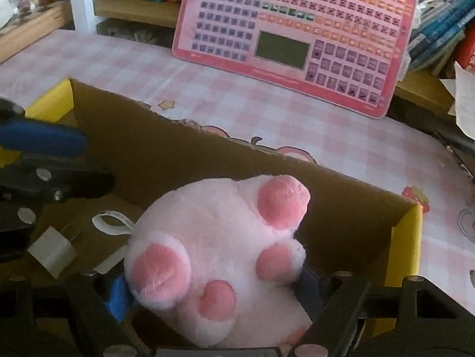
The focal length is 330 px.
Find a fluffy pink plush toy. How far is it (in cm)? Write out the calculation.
Position in the image: (208, 239)
Edge pixels: (124, 262), (306, 260)
Size in pixels = √((306 - 124)² + (262 - 260)²) = 182 px
True size ≈ 6.7 cm
Depth = focal length · true size / size in pixels = 330 · 6.7 / 182 = 12.1 cm
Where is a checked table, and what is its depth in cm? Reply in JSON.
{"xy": [269, 117], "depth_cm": 38.0}
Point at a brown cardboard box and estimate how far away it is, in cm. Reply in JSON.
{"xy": [204, 161], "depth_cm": 19.6}
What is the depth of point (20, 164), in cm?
11.3
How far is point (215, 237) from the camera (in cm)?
11.4
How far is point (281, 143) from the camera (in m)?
0.352
